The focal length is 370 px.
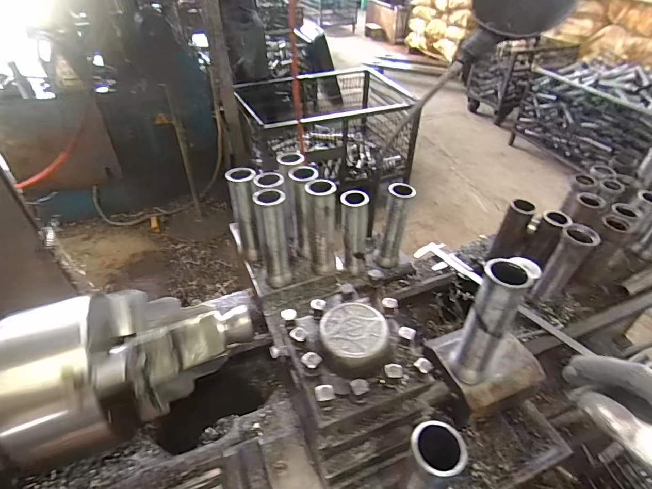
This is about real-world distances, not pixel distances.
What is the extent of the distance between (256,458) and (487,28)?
736 mm

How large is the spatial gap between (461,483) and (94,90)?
90.96 inches

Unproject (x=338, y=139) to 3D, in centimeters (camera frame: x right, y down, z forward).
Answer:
(7.7, -67.1, 237.1)

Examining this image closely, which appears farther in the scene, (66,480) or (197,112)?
(197,112)

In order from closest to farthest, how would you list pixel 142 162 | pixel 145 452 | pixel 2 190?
pixel 145 452 → pixel 2 190 → pixel 142 162

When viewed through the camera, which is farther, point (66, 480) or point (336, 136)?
point (336, 136)

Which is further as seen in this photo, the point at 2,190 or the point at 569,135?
the point at 569,135

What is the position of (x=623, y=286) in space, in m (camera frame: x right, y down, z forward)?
(0.636, 0.089, 0.792)

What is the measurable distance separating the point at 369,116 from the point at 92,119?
68.80 inches

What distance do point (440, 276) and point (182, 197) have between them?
183.9 centimetres

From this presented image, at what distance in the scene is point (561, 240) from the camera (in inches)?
27.56

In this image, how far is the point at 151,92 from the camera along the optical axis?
2.00m

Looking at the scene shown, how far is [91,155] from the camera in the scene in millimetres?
2114

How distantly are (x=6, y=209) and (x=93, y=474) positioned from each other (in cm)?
52.0

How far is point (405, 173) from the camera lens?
2456 millimetres

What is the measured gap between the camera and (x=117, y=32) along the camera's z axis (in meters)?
1.92

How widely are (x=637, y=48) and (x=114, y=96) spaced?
2903 millimetres

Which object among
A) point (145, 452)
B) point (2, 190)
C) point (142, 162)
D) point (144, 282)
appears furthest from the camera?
point (142, 162)

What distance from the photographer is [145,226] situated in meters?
2.23

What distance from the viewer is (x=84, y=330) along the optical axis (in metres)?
0.44

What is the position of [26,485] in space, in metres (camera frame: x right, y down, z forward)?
(-0.477, 0.382, 0.590)

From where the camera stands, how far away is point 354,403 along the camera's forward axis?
0.42 m

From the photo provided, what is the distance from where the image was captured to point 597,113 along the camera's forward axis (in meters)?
2.07
